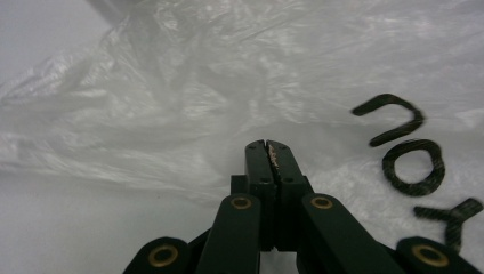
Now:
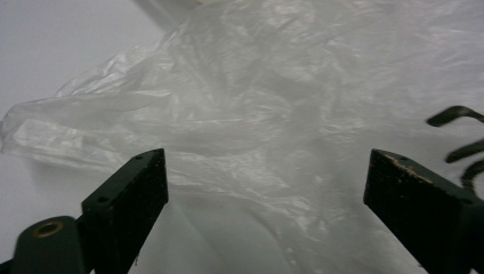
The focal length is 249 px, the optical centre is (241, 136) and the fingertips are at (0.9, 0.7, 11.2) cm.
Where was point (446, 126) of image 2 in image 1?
[371, 114]
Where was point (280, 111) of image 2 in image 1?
[214, 106]
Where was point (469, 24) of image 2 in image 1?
[404, 13]
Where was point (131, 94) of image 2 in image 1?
[69, 94]
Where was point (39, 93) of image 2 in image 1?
out of view
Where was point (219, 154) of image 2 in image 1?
[158, 150]
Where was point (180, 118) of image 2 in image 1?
[120, 116]
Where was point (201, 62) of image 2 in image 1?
[139, 60]
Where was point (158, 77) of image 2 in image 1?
[97, 76]
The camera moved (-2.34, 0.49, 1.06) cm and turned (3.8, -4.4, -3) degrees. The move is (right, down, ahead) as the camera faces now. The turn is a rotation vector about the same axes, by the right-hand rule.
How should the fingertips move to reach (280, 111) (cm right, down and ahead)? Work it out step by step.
Match in image 1: (214, 106)
Lens distortion: small
With the camera's turn undone = (214, 106) rotated by (-3.8, 4.4, 3) degrees = (234, 122)
Parallax in x = 234 − 280 = -46 px
Pixels from centre = 234 − 241 = -7 px
Depth = (focal length × move right − pixels from centre × move ahead) ÷ parallax = (249 × (-2.34) − (-7) × 1.06) ÷ (-46) = (-582.66 − (-7.42)) ÷ (-46) = -575.24 ÷ (-46) = 12.5 cm
Right of the camera = (x − centre x) × depth ÷ focal length = (280 − 241) × 12.5 ÷ 249 = 2.0 cm
Down from the camera = (y − centre y) × depth ÷ focal length = (111 − 136) × 12.5 ÷ 249 = -1.3 cm
From the fingertips = (right, down, depth) − fingertips = (2.0, -1.3, 12.5) − (0.9, 0.7, 11.2) = (1.1, -2.0, 1.3) cm
Would the fingertips close on that exact spot? no
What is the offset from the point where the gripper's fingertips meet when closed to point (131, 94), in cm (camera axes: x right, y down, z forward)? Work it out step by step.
Match in image 1: (69, 94)
Lens distortion: small
With the camera's turn undone = (69, 94) rotated by (-3.8, 4.4, 3) degrees = (99, 104)
Parallax in x = 99 − 131 = -32 px
Pixels from centre = 99 − 241 = -142 px
Depth = (focal length × move right − pixels from centre × move ahead) ÷ parallax = (249 × (-2.34) − (-142) × 1.06) ÷ (-32) = (-582.66 − (-150.52)) ÷ (-32) = -432.14 ÷ (-32) = 13.5 cm
Right of the camera = (x − centre x) × depth ÷ focal length = (131 − 241) × 13.5 ÷ 249 = -6.0 cm
Down from the camera = (y − centre y) × depth ÷ focal length = (94 − 136) × 13.5 ÷ 249 = -2.3 cm
From the fingertips = (right, down, depth) − fingertips = (-6.0, -2.3, 13.5) − (0.9, 0.7, 11.2) = (-6.9, -3.0, 2.3) cm
Would the fingertips close on that exact spot? no
